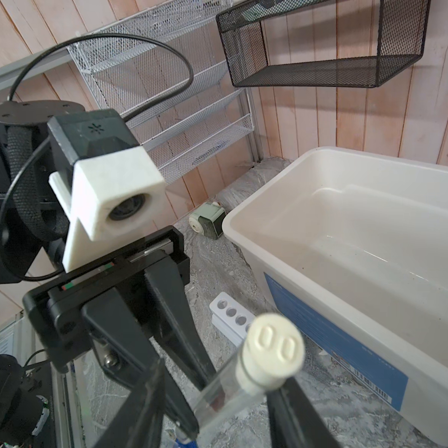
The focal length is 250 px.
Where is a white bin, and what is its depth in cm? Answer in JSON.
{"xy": [431, 268], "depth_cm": 37.1}
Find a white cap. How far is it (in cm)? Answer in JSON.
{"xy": [271, 353], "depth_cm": 6.1}
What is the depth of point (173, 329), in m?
0.143
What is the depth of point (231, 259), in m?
0.556
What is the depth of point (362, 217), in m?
0.428
